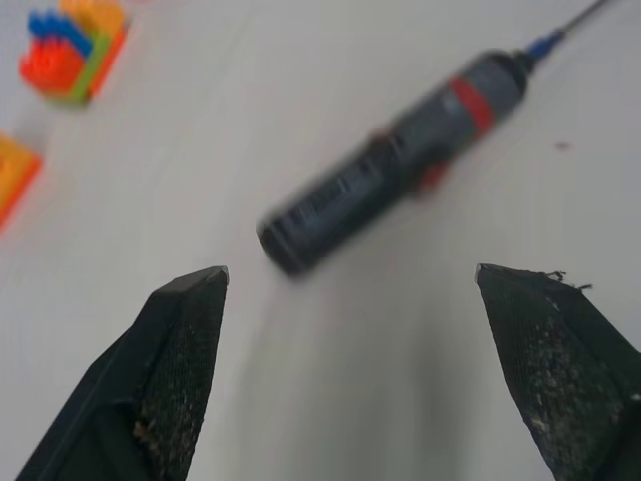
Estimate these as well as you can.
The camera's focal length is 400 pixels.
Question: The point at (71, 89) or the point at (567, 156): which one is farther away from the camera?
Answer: point at (71, 89)

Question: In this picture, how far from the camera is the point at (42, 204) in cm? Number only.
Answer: 28.6

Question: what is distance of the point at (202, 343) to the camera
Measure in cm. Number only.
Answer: 8.2

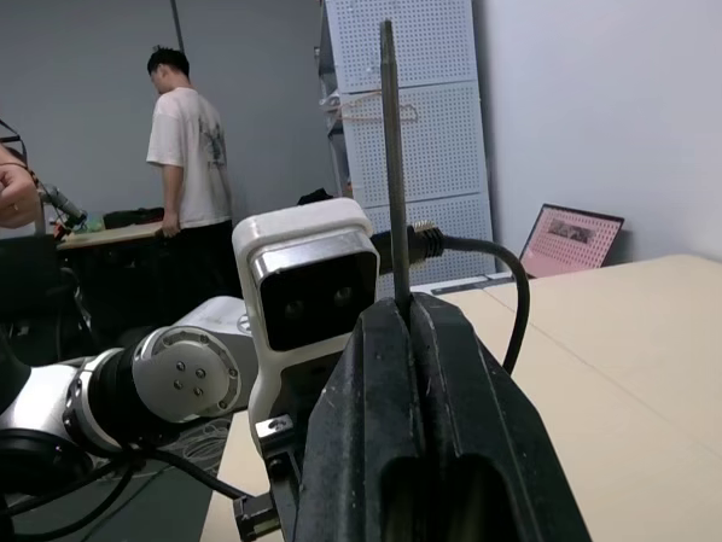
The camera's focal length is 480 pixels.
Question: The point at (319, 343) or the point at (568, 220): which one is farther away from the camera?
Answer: point at (568, 220)

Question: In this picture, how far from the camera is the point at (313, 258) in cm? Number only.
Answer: 14.7

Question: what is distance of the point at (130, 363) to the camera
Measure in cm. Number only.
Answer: 27.3

